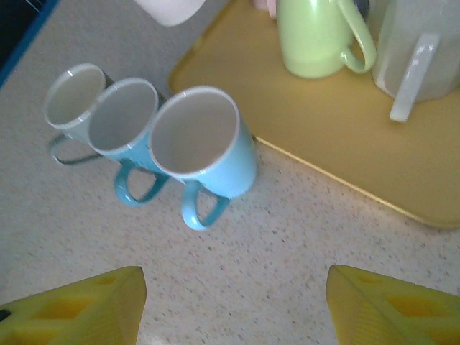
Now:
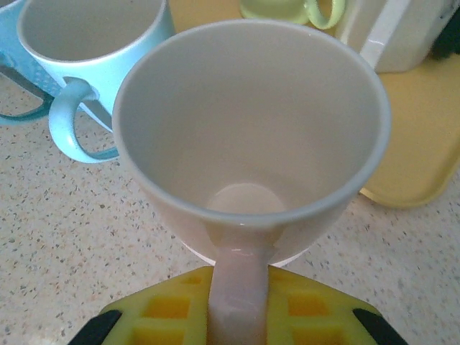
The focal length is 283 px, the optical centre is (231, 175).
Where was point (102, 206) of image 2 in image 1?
[209, 248]
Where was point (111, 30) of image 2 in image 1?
[197, 125]
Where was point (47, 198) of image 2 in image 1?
[170, 246]
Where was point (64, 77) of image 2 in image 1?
[184, 180]
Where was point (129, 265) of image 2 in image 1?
[237, 290]
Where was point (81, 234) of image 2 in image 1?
[199, 270]
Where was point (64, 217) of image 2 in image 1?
[185, 258]
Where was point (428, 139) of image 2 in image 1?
out of view
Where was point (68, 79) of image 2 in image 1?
[187, 181]
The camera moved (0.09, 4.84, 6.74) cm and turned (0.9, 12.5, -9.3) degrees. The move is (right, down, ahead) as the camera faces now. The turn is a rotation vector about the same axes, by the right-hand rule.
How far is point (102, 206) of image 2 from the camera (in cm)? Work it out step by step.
In image 1: (209, 248)
Lens distortion: small
Corrected for the turn = (209, 248) rotated by (-0.9, -12.5, 9.3) degrees = (132, 246)
Parallax in y = 246 - 206 = 40 px
Pixels from centre = 246 - 175 = 71 px
Depth = (focal length * move down - pixels from centre * move ahead) / parallax = (283 * 4.84 - 71 * 6.74) / 40 = (1369.72 - 478.54) / 40 = 891.18 / 40 = 22.3 cm
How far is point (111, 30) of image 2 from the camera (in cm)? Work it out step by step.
In image 1: (197, 125)
Lens distortion: small
Corrected for the turn = (197, 125) rotated by (-0.9, -12.5, 9.3) degrees = (141, 117)
Parallax in y = 117 - 30 = 87 px
Pixels from centre = 117 - 175 = -58 px
Depth = (focal length * move down - pixels from centre * move ahead) / parallax = (283 * 4.84 - (-58) * 6.74) / 87 = (1369.72 - (-390.92)) / 87 = 1760.64 / 87 = 20.2 cm
